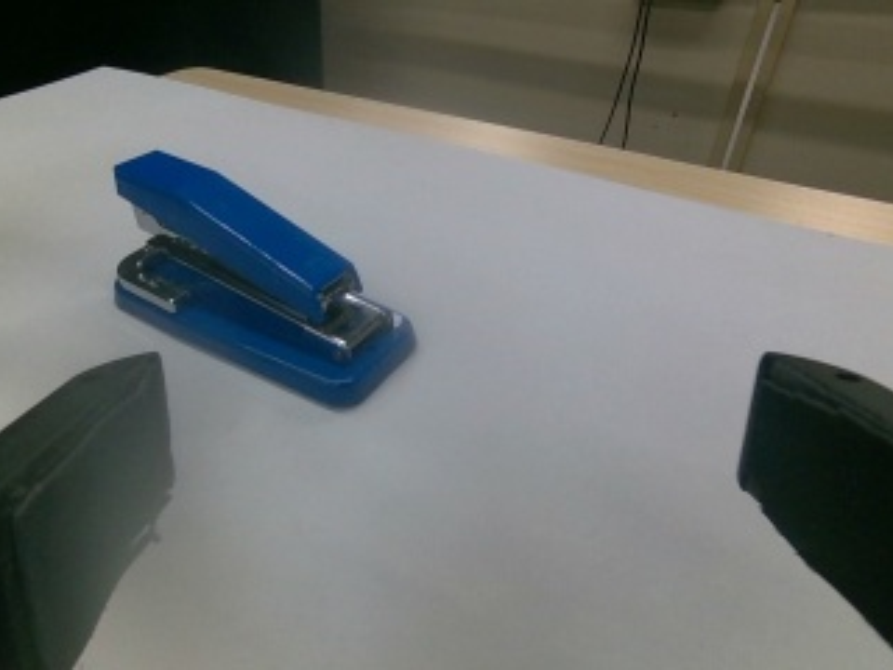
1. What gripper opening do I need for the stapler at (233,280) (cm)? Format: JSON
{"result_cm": 5.8}
